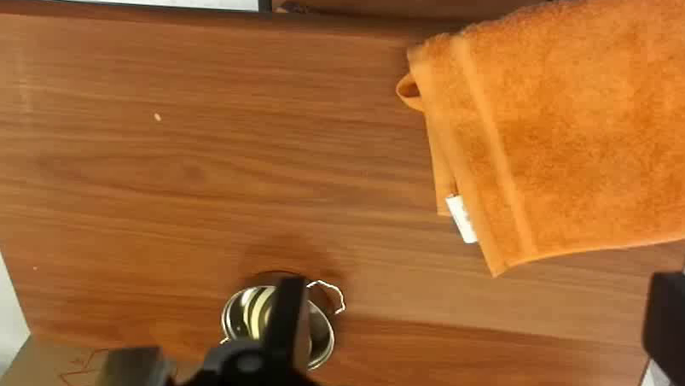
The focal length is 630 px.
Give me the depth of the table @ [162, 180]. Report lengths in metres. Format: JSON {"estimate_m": 0.519}
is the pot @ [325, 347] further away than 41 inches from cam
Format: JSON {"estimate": false}
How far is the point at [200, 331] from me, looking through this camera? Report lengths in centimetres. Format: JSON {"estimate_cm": 60.0}
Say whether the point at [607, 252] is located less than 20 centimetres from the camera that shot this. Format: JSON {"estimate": false}
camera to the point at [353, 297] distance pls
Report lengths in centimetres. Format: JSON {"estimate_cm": 53.7}
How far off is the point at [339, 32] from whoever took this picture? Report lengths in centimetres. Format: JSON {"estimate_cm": 42.7}
